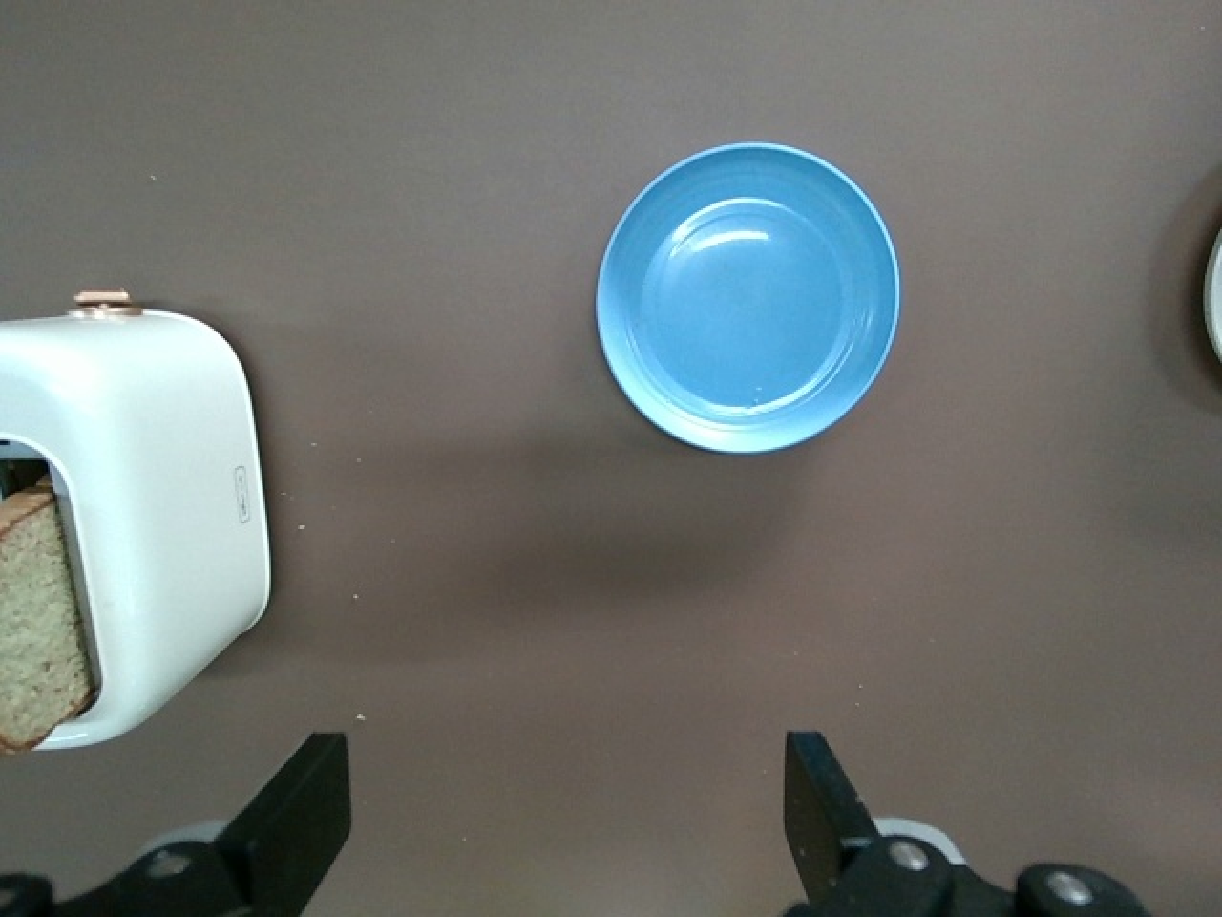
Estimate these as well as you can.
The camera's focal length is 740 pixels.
Q1. Tell me the distance from the viewpoint to the blue plate.
A1. Looks like 50cm.

Q2. How wide should I open the fingers to get around the blue plate?
A2. Probably around 20cm.

Q3. Work out how far the white toaster seen at (128, 396) is from the blue plate seen at (749, 281).
A3. approx 37cm

